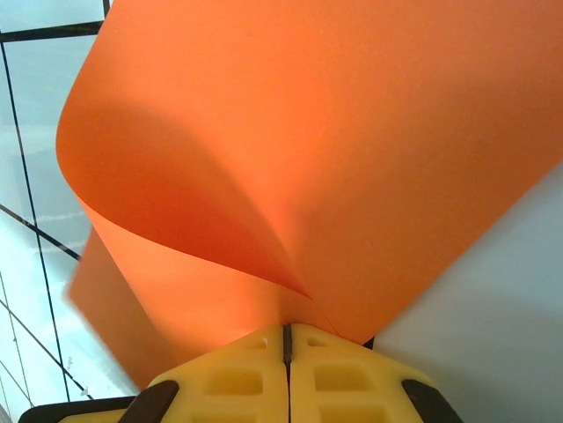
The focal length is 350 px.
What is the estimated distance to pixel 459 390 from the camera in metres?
0.069

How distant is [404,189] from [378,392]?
1.42 inches

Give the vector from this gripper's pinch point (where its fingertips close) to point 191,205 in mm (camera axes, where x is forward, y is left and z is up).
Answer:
(12, 29, 37)

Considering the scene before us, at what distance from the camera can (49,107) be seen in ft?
0.499

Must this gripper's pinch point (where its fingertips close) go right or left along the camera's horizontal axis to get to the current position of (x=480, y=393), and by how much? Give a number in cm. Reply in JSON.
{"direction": "right", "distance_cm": 3.7}

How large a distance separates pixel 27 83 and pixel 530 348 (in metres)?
0.208

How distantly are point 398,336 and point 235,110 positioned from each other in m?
0.064

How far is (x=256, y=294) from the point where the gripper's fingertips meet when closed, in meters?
0.016

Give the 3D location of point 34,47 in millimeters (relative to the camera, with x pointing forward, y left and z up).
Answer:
(147, 105, 72)

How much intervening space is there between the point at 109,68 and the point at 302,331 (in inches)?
3.72

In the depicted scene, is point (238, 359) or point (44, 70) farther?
point (44, 70)

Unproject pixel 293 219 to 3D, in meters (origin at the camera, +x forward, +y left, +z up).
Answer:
(0.082, -0.003, -0.001)

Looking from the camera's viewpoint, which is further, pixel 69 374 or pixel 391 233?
pixel 69 374

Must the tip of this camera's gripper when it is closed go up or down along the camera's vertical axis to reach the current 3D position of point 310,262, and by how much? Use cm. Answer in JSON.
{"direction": "up", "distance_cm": 2.3}

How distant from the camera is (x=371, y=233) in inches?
2.78

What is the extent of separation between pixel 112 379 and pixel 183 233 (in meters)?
0.124

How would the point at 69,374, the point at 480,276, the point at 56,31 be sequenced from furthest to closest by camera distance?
the point at 69,374 → the point at 56,31 → the point at 480,276

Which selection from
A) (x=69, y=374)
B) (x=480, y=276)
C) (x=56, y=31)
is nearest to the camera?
(x=480, y=276)

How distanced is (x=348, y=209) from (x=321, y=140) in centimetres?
1.5

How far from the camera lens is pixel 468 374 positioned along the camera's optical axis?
0.068m

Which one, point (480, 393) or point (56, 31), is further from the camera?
point (56, 31)

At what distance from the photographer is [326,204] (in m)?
0.075

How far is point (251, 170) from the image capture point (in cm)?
8.6

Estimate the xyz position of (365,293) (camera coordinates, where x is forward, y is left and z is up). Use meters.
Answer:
(0.075, -0.018, -0.017)

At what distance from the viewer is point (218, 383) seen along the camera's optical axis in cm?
7.0

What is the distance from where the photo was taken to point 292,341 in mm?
78

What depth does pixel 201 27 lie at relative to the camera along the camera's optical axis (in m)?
0.082
